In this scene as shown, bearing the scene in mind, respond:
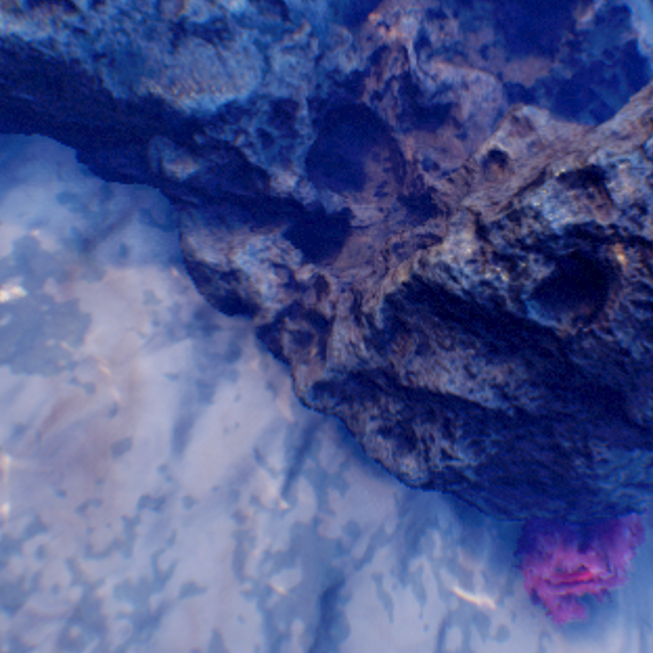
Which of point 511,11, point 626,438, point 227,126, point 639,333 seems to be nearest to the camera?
point 639,333

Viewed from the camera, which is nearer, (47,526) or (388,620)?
(47,526)

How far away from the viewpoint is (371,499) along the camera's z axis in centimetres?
500

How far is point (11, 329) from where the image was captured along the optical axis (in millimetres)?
4862

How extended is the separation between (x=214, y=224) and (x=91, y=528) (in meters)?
2.05

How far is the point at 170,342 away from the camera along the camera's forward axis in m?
4.92

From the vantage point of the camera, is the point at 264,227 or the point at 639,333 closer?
the point at 639,333

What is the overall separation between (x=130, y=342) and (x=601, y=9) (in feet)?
13.5

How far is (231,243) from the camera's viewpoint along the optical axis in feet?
16.0

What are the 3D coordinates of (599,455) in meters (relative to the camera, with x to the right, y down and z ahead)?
(1.65, 0.75, 4.02)

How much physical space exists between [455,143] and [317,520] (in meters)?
2.80

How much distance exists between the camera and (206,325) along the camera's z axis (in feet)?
16.4

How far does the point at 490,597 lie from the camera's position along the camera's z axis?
16.9ft

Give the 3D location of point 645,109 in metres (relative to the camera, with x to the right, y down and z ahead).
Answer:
(1.62, -1.10, 3.10)

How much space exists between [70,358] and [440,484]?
2.59m

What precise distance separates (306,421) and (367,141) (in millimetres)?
2131

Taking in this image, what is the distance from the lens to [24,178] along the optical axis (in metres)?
5.20

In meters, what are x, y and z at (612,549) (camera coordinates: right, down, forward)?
(2.12, 1.60, 5.03)

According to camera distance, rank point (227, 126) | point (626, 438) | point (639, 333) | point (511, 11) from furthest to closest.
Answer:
point (511, 11), point (227, 126), point (626, 438), point (639, 333)

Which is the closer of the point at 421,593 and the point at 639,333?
the point at 639,333

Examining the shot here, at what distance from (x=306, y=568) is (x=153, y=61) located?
11.2 feet

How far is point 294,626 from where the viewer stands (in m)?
4.65

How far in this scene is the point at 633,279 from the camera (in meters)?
3.07
